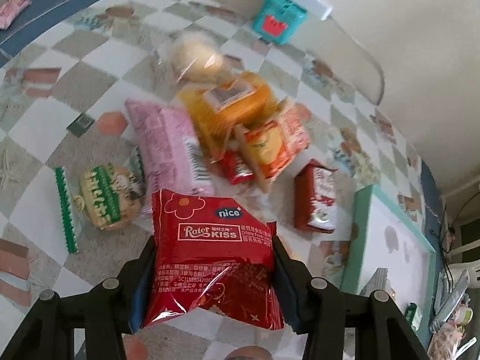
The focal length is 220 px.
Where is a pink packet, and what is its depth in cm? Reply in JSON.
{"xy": [171, 155], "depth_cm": 15.8}
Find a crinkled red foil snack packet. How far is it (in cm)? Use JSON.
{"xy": [214, 251], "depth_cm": 9.3}
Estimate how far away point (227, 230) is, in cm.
10.1
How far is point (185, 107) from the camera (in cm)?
20.1
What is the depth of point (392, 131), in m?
0.39
